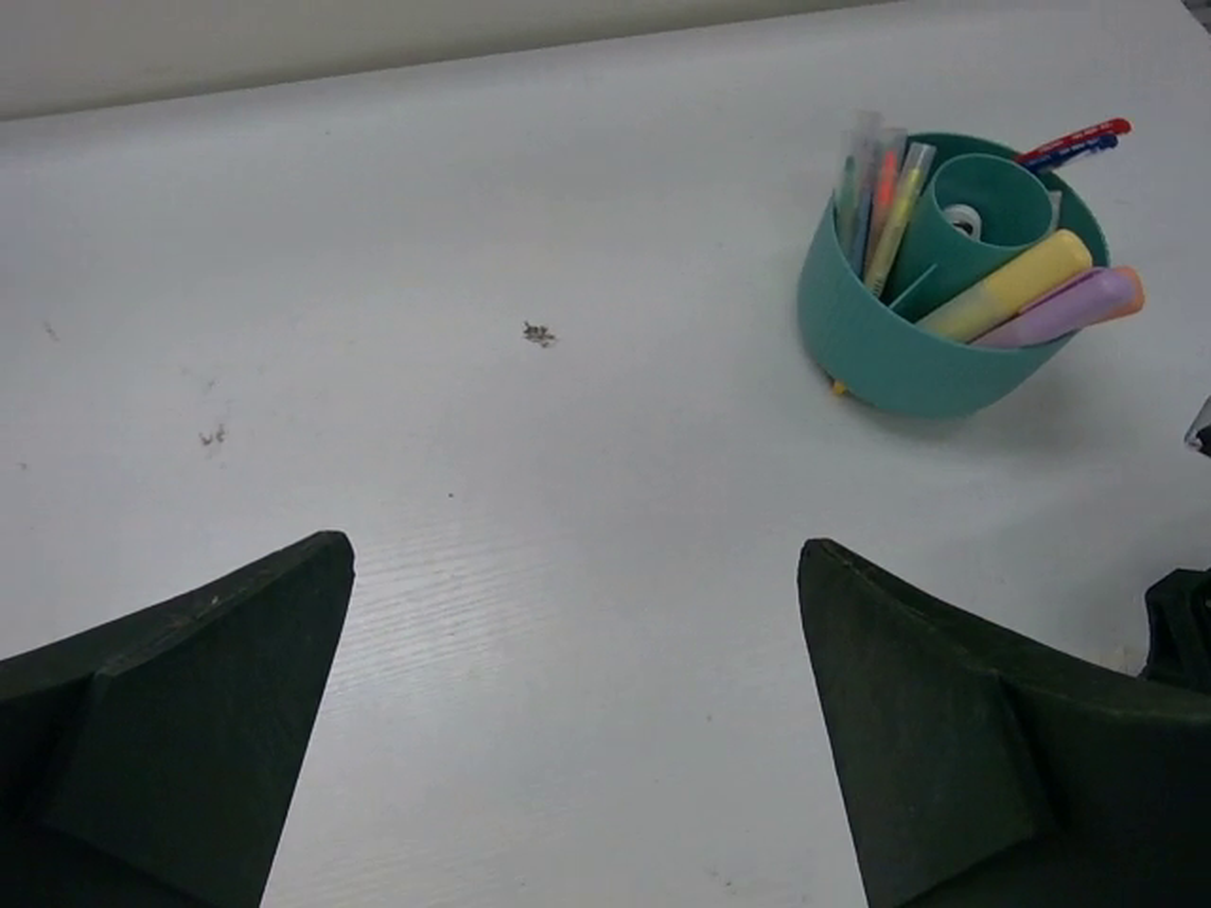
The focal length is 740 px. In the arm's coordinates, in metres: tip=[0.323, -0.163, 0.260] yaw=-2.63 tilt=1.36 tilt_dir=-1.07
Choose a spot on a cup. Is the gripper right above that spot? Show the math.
Cup: pixel (911, 349)
Going straight down, the gripper lands at: (557, 725)
Gap right in the picture ≈ 0.171 m
Gap up in the picture ≈ 0.170 m
Picture right, in the arm's axes = (cos(yaw), sin(yaw)) = (cos(-2.63), sin(-2.63)) = (-0.872, -0.490)
Picture up, in the arm's axes = (-sin(yaw), cos(yaw)) = (0.490, -0.872)
Move = gap right × picture right + gap up × picture up = 0.171 × (-0.872, -0.490) + 0.170 × (0.490, -0.872) = (-0.066, -0.232) m
Goal = tip + move = (0.323, -0.163) + (-0.066, -0.232) = (0.257, -0.395) m
Length of the move = √((-0.066)² + (-0.232)²) = 0.241 m
Lined up (within 0.02 m)? 0.241 ≥ 0.02, so no
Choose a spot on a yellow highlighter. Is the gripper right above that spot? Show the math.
Yellow highlighter: pixel (1007, 290)
Going straight down, the gripper lands at: (557, 725)
Gap right in the picture ≈ 0.210 m
Gap up in the picture ≈ 0.186 m
Picture right, in the arm's axes = (cos(yaw), sin(yaw)) = (cos(-2.63), sin(-2.63)) = (-0.872, -0.490)
Picture up, in the arm's axes = (-sin(yaw), cos(yaw)) = (0.490, -0.872)
Move = gap right × picture right + gap up × picture up = 0.210 × (-0.872, -0.490) + 0.186 × (0.490, -0.872) = (-0.092, -0.265) m
Goal = tip + move = (0.323, -0.163) + (-0.092, -0.265) = (0.231, -0.428) m
Length of the move = √((-0.092)² + (-0.265)²) = 0.281 m
Lined up (within 0.02 m)? 0.281 ≥ 0.02, so no
